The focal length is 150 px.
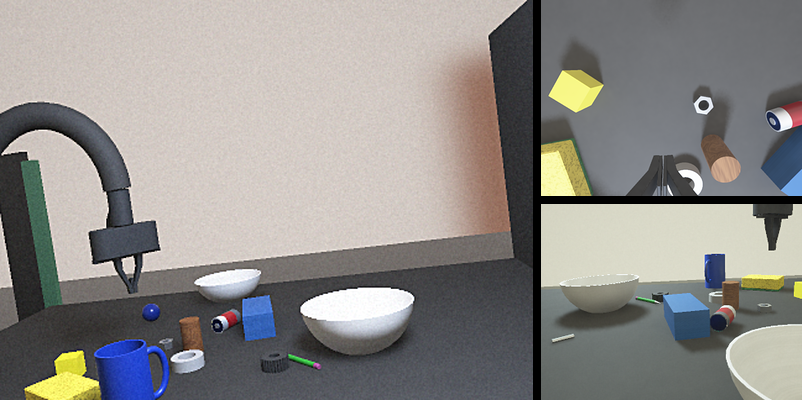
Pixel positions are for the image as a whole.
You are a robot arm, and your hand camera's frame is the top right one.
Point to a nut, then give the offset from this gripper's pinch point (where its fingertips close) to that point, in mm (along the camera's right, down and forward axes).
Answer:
(705, 108), offset (59, -31, 117)

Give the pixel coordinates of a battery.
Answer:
(785,116)

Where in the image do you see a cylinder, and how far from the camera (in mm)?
(720,159), 183 mm

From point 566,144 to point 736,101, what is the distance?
0.27m

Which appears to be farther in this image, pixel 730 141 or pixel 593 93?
pixel 730 141

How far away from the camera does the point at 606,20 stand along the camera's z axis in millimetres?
205

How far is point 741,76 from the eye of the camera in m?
0.22

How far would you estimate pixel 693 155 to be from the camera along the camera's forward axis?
0.25 metres

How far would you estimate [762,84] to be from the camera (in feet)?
0.75

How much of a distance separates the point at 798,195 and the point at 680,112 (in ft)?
0.68

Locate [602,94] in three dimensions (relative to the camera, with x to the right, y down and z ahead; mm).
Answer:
(-106, -5, 226)

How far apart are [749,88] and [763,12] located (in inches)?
4.25

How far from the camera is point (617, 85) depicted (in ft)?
0.73

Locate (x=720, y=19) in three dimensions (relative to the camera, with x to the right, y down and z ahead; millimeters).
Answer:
(69, -110, 207)

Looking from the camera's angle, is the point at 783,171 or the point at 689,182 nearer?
the point at 783,171

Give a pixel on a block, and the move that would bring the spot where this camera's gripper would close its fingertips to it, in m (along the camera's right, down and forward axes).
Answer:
[575, 90], offset (-0.115, -0.057, 0.076)

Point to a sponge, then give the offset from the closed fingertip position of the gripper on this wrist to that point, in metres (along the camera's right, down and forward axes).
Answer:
[563,170], offset (-0.147, 0.055, 0.099)

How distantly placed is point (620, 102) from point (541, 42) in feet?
0.46

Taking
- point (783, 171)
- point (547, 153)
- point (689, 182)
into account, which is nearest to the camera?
point (547, 153)

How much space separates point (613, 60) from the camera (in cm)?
21.6

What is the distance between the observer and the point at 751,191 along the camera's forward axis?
26.7 cm

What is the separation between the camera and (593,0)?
0.654ft
